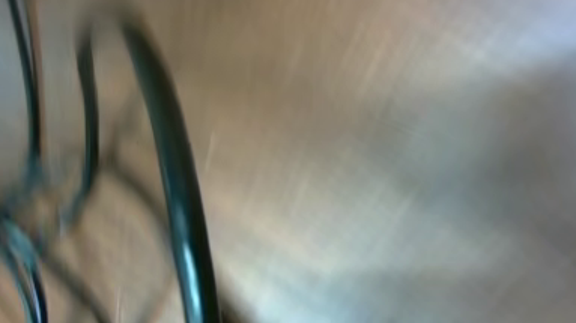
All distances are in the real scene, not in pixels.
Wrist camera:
(1) I'd like to know the distance between the spot at pixel (35, 101) and the spot at pixel (54, 138). Roughly is fine.
Solution: 20 mm
(2) What is the depth value of the spot at pixel (35, 101)? Roughly is fine.
Solution: 207 mm
(3) camera-to-spot at pixel (71, 101) minus camera-to-spot at pixel (239, 59)? Roughly is fine.
Solution: 34 mm
(4) Which is further off, the spot at pixel (20, 199) or the spot at pixel (506, 223)?
Solution: the spot at pixel (20, 199)
(5) What is the depth value of the spot at pixel (54, 138)? Roughly is fine.
Solution: 203 mm
(6) Estimate the distance that separates the spot at pixel (20, 199) and the spot at pixel (506, 223). Roughly is fine.
Solution: 200 mm
(7) Does the spot at pixel (163, 208) fall at a range of less than 89 mm from the camera?
Solution: no
